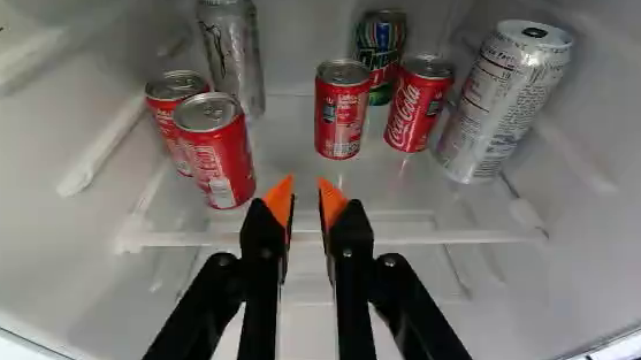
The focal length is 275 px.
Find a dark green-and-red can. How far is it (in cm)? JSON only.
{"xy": [381, 47], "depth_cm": 34.3}
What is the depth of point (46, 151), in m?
0.179
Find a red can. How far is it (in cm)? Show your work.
Location: (343, 114)
Opposite edges: (342, 59), (342, 160)
Span in pixels = 160 - 59 = 101 px
True span ≈ 11.2 cm
Distance from the camera = focal length × true span / span in pixels = 275 × 11.2 / 101 = 30.5 cm
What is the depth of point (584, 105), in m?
0.215
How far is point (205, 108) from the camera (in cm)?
23.2
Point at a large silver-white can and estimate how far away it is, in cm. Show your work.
Location: (503, 101)
Opposite edges: (468, 77), (531, 120)
Span in pixels = √((531 - 468)² + (120 - 77)²) = 76 px
True span ≈ 6.5 cm
Distance from the camera = focal length × true span / span in pixels = 275 × 6.5 / 76 = 23.5 cm
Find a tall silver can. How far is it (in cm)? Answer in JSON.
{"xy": [230, 56], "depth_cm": 31.4}
